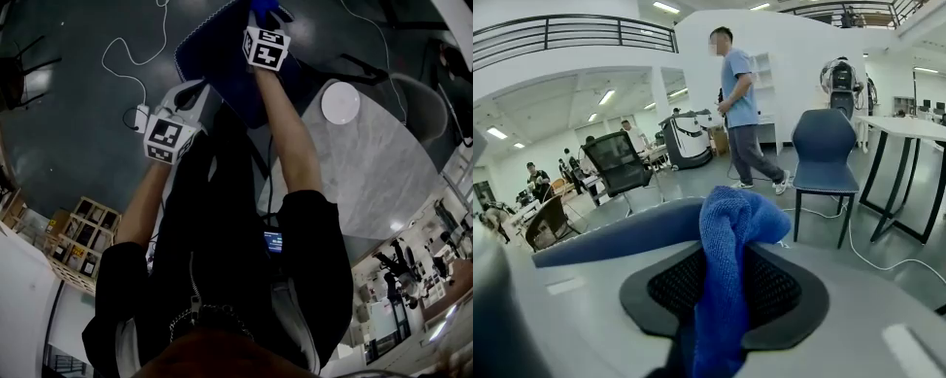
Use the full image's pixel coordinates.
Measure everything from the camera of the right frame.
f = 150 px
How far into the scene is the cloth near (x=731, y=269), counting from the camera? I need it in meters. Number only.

0.08

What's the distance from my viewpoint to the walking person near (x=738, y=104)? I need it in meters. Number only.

1.09

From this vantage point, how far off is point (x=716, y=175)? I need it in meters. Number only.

2.27

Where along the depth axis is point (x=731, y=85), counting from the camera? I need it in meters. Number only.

1.06

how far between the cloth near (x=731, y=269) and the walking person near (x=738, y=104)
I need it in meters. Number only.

1.28

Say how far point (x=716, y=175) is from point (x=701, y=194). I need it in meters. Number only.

0.53

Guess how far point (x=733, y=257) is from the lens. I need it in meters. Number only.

0.08

